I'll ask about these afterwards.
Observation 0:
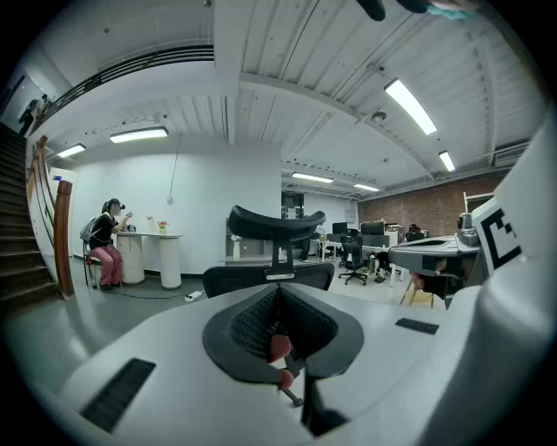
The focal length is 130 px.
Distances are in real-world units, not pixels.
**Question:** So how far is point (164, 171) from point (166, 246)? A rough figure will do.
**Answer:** Around 5ft, point to point.

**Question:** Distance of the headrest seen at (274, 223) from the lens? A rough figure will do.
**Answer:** Maybe 1ft.

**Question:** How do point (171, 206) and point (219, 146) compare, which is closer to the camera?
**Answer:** Point (171, 206) is nearer.

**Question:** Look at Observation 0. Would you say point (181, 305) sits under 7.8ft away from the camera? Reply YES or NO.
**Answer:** YES

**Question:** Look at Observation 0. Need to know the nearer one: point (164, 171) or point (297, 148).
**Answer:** Point (164, 171), by the look of it.

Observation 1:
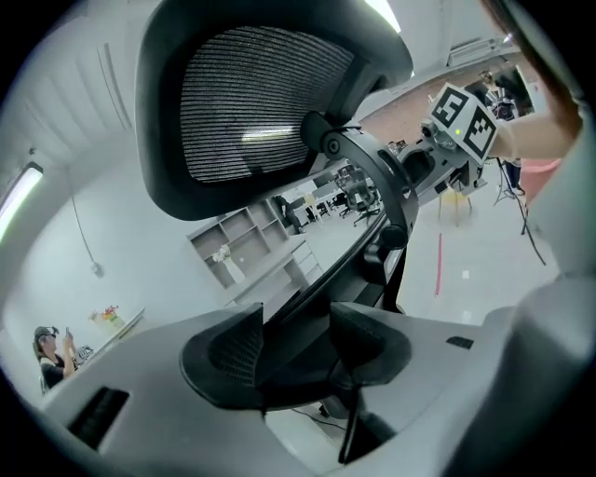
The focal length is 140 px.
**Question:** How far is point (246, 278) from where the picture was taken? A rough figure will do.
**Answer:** Estimated at 4ft.

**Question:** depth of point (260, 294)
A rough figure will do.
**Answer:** Around 5ft.

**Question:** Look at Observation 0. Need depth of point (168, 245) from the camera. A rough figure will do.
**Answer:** 5ft.

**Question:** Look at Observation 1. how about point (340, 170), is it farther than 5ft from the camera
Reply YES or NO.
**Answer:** YES

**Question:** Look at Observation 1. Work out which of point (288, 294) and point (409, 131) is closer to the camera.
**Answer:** Point (288, 294), by the look of it.

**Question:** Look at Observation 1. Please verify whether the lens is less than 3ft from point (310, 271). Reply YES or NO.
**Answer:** NO

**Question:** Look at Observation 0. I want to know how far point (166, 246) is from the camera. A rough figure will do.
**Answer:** 5ft from the camera.

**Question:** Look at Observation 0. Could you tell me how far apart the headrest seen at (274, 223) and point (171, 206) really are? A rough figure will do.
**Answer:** Just about 8ft.

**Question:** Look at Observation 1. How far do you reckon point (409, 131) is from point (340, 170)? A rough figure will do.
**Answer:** ~13ft

